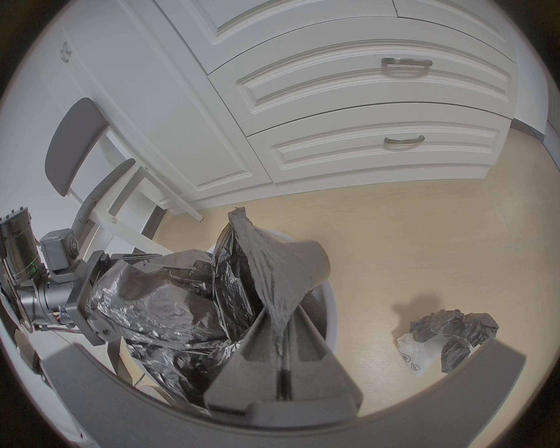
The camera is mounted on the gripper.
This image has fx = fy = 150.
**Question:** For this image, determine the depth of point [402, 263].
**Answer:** 30 cm

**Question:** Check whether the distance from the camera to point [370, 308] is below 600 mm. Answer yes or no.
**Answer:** yes

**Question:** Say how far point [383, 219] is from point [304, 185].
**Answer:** 27 cm

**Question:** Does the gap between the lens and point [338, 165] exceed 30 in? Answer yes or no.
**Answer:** no

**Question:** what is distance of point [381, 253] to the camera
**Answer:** 33 cm

